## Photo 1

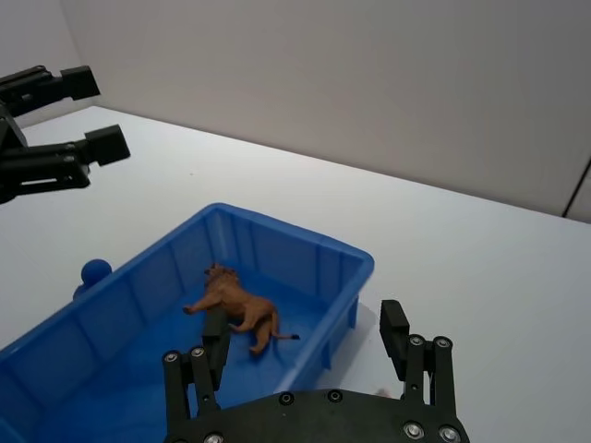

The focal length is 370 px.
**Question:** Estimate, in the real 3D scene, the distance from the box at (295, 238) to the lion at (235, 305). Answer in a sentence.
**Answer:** It comes to 8.0 cm.

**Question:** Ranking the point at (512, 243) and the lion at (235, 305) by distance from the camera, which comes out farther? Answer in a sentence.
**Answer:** The point at (512, 243) lies farther out.

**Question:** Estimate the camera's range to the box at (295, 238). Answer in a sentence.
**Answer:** Its depth is about 32.7 cm.

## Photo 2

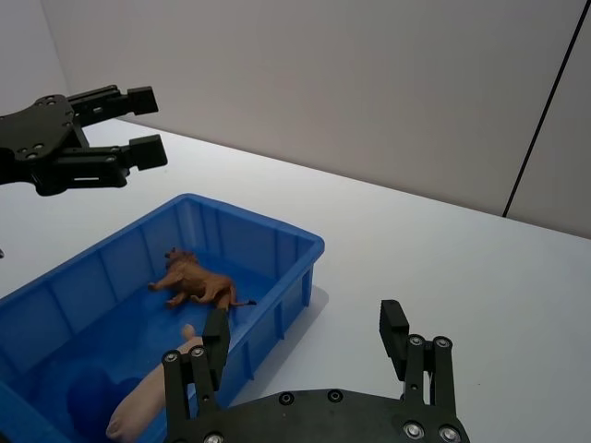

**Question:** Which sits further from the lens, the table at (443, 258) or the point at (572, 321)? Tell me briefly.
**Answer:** Farther: the table at (443, 258)

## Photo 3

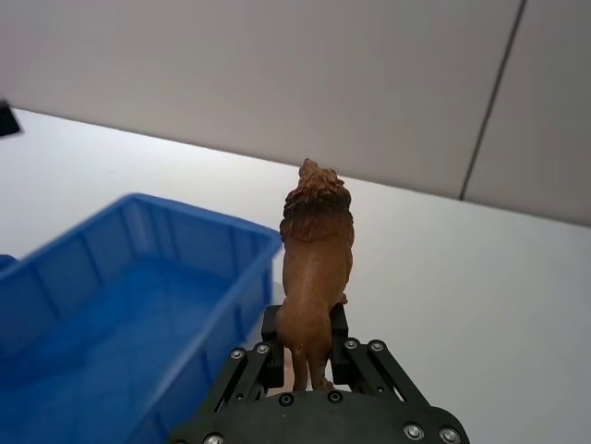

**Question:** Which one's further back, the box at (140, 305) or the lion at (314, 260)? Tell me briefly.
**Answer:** Looks like the box.

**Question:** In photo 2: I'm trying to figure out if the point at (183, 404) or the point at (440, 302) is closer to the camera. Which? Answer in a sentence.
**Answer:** It's the point at (183, 404).

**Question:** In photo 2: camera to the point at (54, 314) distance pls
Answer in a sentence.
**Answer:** It's roughly 30.0 cm from the lens.

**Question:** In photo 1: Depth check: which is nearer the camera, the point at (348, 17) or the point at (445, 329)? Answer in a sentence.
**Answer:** The point at (445, 329) is the nearer one.

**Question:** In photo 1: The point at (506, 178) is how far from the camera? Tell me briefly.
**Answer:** Roughly 47.0 cm from the viewpoint.

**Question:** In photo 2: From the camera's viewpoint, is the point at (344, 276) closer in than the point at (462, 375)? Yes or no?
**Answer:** no

